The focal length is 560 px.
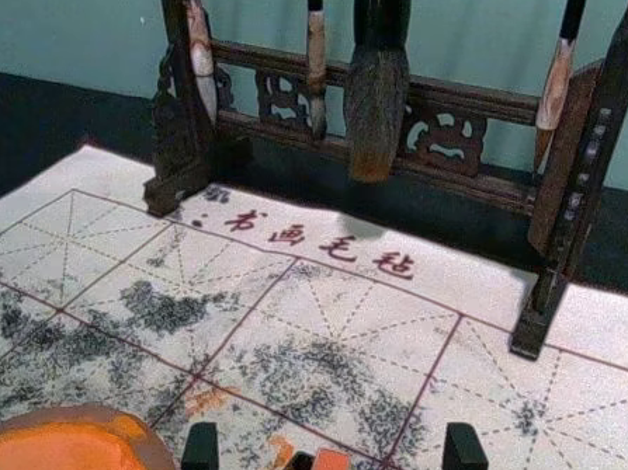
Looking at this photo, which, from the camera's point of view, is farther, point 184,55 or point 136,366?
point 184,55

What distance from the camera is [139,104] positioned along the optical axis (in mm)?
534

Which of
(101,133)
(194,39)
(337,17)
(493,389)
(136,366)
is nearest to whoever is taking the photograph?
(493,389)

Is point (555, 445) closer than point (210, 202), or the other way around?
point (555, 445)

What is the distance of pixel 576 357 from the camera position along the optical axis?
10.36 inches

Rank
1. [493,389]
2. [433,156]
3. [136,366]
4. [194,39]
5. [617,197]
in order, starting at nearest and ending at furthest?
1. [493,389]
2. [136,366]
3. [433,156]
4. [194,39]
5. [617,197]

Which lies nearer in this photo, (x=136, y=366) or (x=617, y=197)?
(x=136, y=366)

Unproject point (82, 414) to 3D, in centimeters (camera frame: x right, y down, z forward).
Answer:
(-9.9, 7.7, 23.0)

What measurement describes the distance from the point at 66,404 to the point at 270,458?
0.10m

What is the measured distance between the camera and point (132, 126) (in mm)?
494

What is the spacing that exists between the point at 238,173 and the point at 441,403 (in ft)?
0.79

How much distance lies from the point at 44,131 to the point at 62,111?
4.1 centimetres

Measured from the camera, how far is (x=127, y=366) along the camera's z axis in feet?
0.89

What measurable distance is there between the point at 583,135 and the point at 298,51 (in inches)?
10.35

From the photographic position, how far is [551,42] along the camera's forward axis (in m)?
0.36

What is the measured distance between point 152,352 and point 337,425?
103 millimetres

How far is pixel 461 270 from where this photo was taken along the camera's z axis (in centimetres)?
31.6

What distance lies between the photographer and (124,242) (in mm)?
357

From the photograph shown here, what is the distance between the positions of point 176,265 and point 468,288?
0.563ft

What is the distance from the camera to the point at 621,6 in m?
0.33

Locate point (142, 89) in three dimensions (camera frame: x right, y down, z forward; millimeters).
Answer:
(-168, -142, 545)

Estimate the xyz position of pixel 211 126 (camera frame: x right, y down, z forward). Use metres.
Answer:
(-0.068, -0.072, 0.371)

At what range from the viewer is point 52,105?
0.54 metres
